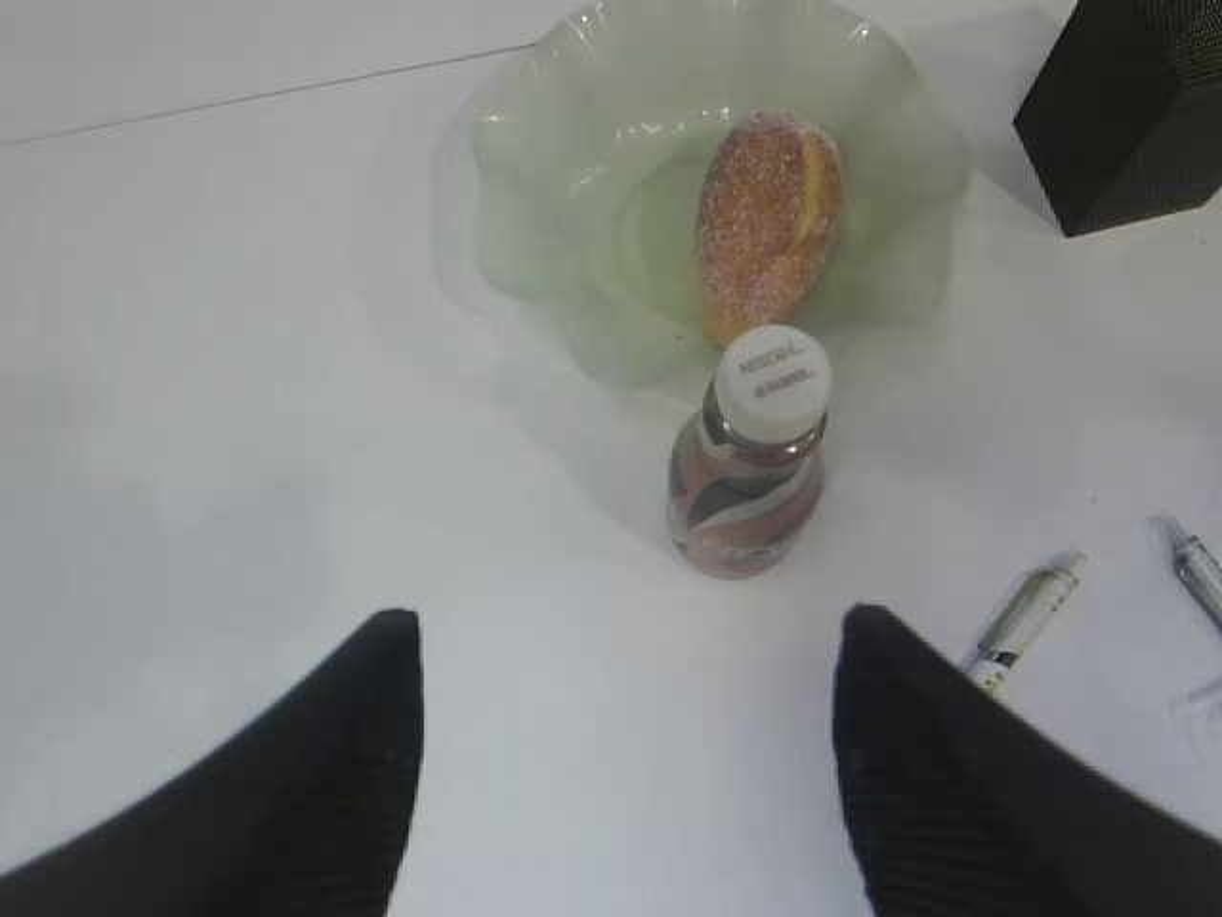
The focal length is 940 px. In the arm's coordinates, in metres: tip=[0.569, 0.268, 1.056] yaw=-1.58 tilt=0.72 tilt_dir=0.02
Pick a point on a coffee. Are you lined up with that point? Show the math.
Coffee: at (751, 470)
Spot straight below the gripper: (633, 743)
Gap right in the picture ~ 0.036 m
Gap up in the picture ~ 0.075 m
Picture right, in the arm's axes = (cos(yaw), sin(yaw)) = (cos(-1.58), sin(-1.58)) = (-0.009, -1.000)
Picture up, in the arm's axes = (-sin(yaw), cos(yaw)) = (1.000, -0.009)
Move = gap right * picture right + gap up * picture up = 0.036 * (-0.009, -1.000) + 0.075 * (1.000, -0.009) = (0.075, -0.037) m
New position = tip + move = (0.569, 0.268) + (0.075, -0.037) = (0.644, 0.231) m
Distance to move = sqrt(0.075**2 + (-0.037)**2) = 0.084 m
Lined up (within 0.02 m)? 0.084 >= 0.02, so no
